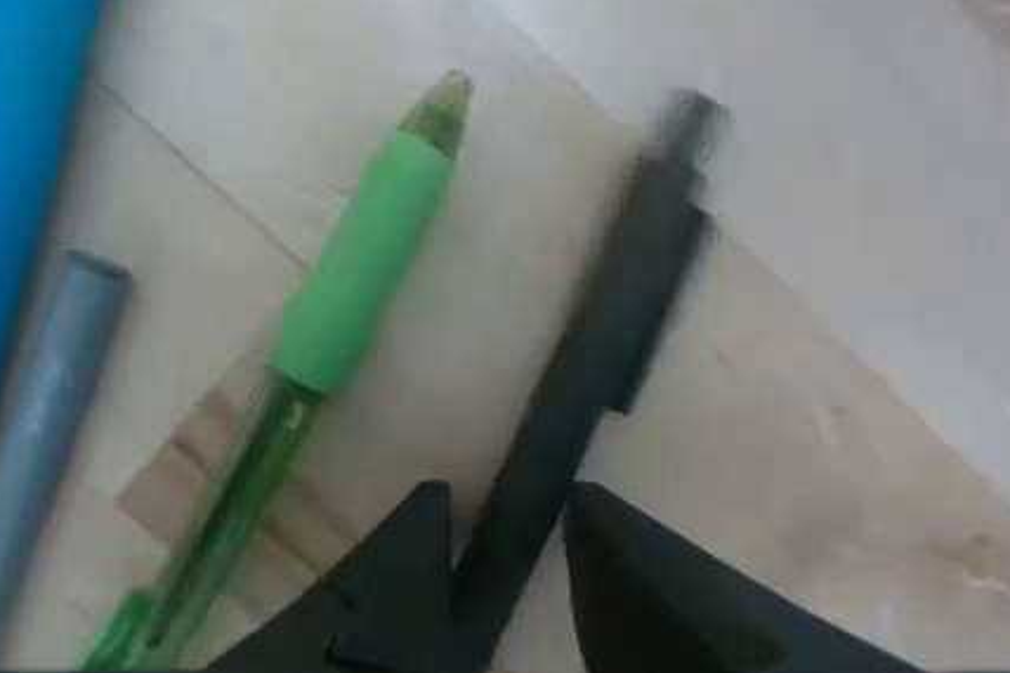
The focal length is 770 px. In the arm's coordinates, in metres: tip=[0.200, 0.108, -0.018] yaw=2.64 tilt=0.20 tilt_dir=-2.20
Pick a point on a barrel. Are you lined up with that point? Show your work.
Barrel: pixel (510, 520)
Spot straight below the gripper: (513, 514)
Gap right in the picture ≈ 0.000 m
Gap up in the picture ≈ 0.001 m
Picture right, in the arm's axes = (cos(yaw), sin(yaw)) = (cos(2.64), sin(2.64)) = (-0.877, 0.481)
Picture up, in the arm's axes = (-sin(yaw), cos(yaw)) = (-0.481, -0.877)
Move = gap right · picture right + gap up · picture up = 0.000 · (-0.877, 0.481) + 0.001 · (-0.481, -0.877) = (0.000, -0.001) m
Goal = tip + move = (0.200, 0.108) + (0.000, -0.001) = (0.200, 0.107) m
Length of the move = √(0.000² + (-0.001)²) = 0.001 m
Lined up (within 0.02 m)? 0.001 < 0.02, so yes
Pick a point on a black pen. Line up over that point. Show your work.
Black pen: pixel (612, 308)
Spot straight below the gripper: (513, 514)
Gap right in the picture ≈ 0.013 m
Gap up in the picture ≈ 0.030 m
Picture right, in the arm's axes = (cos(yaw), sin(yaw)) = (cos(2.64), sin(2.64)) = (-0.877, 0.481)
Picture up, in the arm's axes = (-sin(yaw), cos(yaw)) = (-0.481, -0.877)
Move = gap right · picture right + gap up · picture up = 0.013 · (-0.877, 0.481) + 0.030 · (-0.481, -0.877) = (-0.026, -0.020) m
Goal = tip + move = (0.200, 0.108) + (-0.026, -0.020) = (0.174, 0.088) m
Length of the move = √((-0.026)² + (-0.020)²) = 0.033 m
Lined up already (within 0.02 m)? 0.033 ≥ 0.02, so no
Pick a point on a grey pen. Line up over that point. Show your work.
Grey pen: pixel (36, 447)
Spot straight below the gripper: (513, 514)
Gap right in the picture ≈ -0.065 m
Gap up in the picture ≈ 0.011 m
Picture right, in the arm's axes = (cos(yaw), sin(yaw)) = (cos(2.64), sin(2.64)) = (-0.877, 0.481)
Picture up, in the arm's axes = (-sin(yaw), cos(yaw)) = (-0.481, -0.877)
Move = gap right · picture right + gap up · picture up = -0.065 · (-0.877, 0.481) + 0.011 · (-0.481, -0.877) = (0.052, -0.041) m
Goal = tip + move = (0.200, 0.108) + (0.052, -0.041) = (0.252, 0.067) m
Length of the move = √(0.052² + (-0.041)²) = 0.066 m
Lined up already (within 0.02 m)? 0.066 ≥ 0.02, so no
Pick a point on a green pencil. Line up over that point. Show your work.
Green pencil: pixel (317, 329)
Spot straight below the gripper: (513, 514)
Gap right in the picture ≈ -0.026 m
Gap up in the picture ≈ 0.027 m
Picture right, in the arm's axes = (cos(yaw), sin(yaw)) = (cos(2.64), sin(2.64)) = (-0.877, 0.481)
Picture up, in the arm's axes = (-sin(yaw), cos(yaw)) = (-0.481, -0.877)
Move = gap right · picture right + gap up · picture up = -0.026 · (-0.877, 0.481) + 0.027 · (-0.481, -0.877) = (0.010, -0.036) m
Goal = tip + move = (0.200, 0.108) + (0.010, -0.036) = (0.210, 0.072) m
Length of the move = √(0.010² + (-0.036)²) = 0.037 m
Lined up already (within 0.02 m)? 0.037 ≥ 0.02, so no
